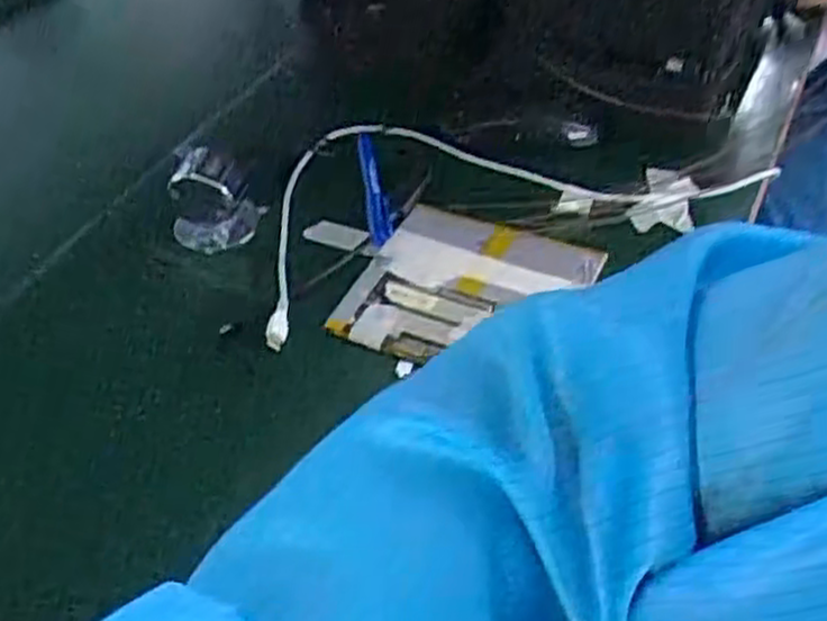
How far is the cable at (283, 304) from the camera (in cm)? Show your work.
Endpoints: (265, 346), (775, 167)
Physical span ≈ 36.6 cm
Span in the image = sqrt((775 - 265)^2 + (346 - 167)^2) = 541 px
Focal length ≈ 880 px
Depth = focal length * physical span / span in the image = 880 * 36.6 / 541 = 59.5 cm
